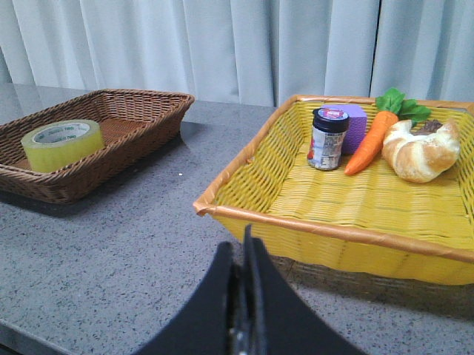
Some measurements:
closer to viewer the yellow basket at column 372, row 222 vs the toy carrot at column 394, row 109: the yellow basket
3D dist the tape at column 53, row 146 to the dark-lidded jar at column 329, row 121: 377 millimetres
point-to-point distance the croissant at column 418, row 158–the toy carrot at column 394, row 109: 141 millimetres
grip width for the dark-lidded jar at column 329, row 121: 41 millimetres
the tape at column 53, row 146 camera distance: 506 millimetres
